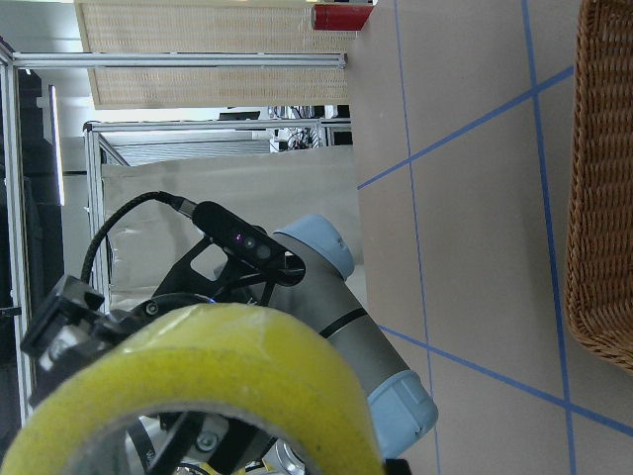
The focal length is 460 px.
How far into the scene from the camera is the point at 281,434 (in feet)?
0.308

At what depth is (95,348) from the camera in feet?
0.663

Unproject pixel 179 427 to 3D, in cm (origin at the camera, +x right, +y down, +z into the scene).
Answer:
(-5.2, 7.3, 17.2)

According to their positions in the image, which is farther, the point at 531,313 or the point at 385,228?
the point at 385,228

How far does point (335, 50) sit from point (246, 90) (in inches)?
13.81

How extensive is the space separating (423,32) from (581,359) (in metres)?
0.637

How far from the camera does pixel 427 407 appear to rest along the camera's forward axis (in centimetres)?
37.6

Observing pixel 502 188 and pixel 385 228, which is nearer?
pixel 502 188

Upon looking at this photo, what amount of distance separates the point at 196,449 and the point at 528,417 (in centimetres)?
60.0

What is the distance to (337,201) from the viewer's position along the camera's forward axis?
1.714 m

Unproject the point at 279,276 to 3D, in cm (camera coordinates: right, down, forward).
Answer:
(-2.6, 2.8, 31.6)

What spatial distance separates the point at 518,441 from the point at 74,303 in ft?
2.220

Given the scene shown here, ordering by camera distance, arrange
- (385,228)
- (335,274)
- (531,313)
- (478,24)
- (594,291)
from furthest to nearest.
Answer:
(385,228) → (478,24) → (531,313) → (594,291) → (335,274)

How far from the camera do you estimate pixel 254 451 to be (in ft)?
0.692

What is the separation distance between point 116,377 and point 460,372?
830 mm

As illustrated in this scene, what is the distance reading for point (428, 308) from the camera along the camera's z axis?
0.951 m

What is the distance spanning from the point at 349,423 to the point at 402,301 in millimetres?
1026

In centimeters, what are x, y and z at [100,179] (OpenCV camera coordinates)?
(-75.9, -19.8, 160.1)

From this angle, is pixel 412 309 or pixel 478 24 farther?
pixel 412 309

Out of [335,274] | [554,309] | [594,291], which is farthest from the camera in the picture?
[554,309]

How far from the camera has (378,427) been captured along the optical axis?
369mm

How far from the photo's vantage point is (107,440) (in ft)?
0.325

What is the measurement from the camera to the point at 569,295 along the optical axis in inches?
17.96
